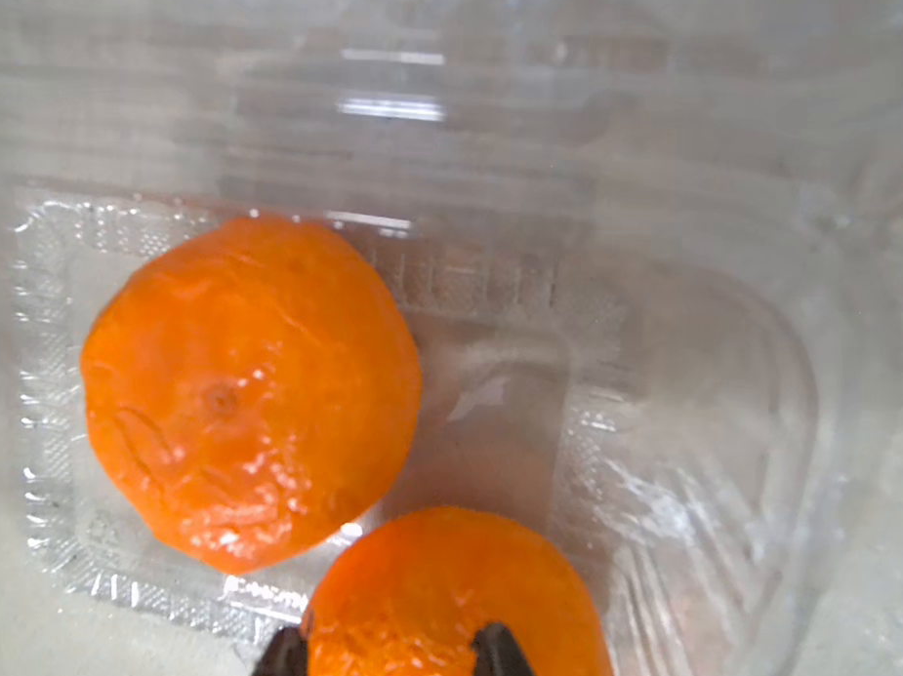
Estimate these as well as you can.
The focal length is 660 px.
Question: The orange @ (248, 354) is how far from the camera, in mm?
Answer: Close to 105 mm.

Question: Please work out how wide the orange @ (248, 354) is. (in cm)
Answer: About 5.6 cm.

